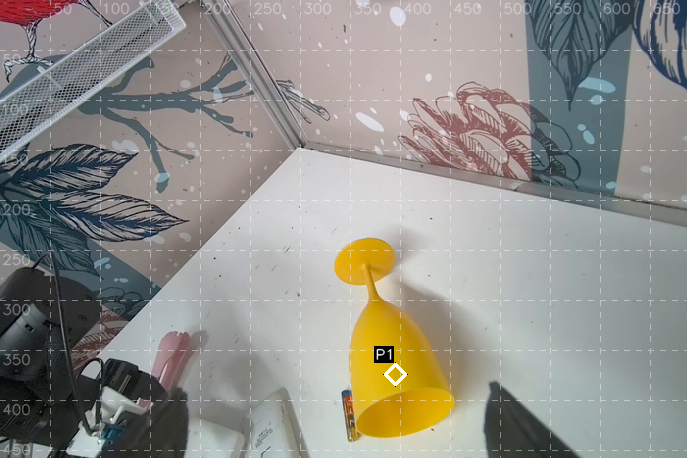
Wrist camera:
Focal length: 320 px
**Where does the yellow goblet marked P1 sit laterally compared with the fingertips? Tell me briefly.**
It comes to 4.7 cm right.

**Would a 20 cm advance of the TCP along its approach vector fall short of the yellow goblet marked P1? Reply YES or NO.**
NO

